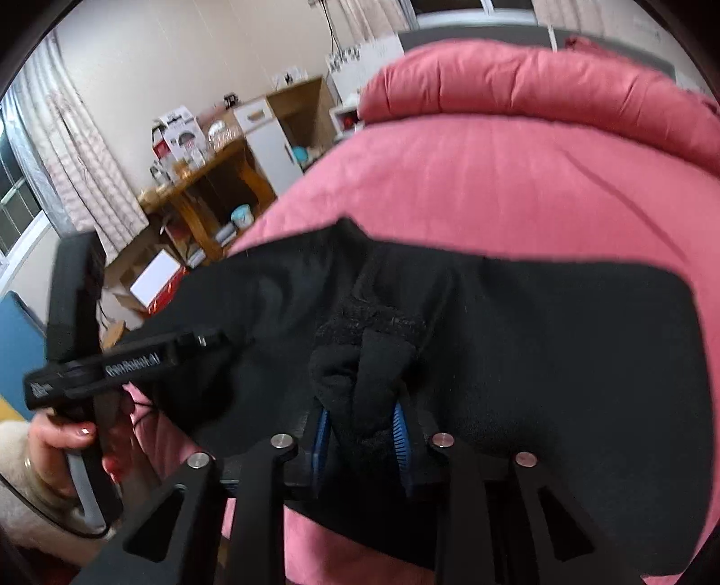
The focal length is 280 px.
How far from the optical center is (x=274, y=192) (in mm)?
1388

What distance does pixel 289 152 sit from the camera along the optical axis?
4.695ft

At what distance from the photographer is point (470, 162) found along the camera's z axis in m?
0.324

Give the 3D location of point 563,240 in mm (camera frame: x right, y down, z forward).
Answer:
(183, -65, 190)

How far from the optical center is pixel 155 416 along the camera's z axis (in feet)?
0.713

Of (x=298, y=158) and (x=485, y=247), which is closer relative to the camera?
(x=485, y=247)

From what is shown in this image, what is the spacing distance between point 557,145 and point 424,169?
0.828ft

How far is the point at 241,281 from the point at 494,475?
10.94 inches

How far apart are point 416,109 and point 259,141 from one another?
3.471 feet

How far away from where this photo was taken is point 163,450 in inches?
7.72

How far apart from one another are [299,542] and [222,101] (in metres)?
2.139

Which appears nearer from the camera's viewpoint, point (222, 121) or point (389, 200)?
point (389, 200)

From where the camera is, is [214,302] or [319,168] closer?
[214,302]

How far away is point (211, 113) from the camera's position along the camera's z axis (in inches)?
44.56

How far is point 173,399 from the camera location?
0.625ft

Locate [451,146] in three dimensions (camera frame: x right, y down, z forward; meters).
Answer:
(0.156, -0.281, 0.382)

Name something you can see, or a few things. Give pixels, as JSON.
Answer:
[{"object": "pants", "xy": [562, 338]}]

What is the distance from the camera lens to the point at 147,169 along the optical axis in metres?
1.034
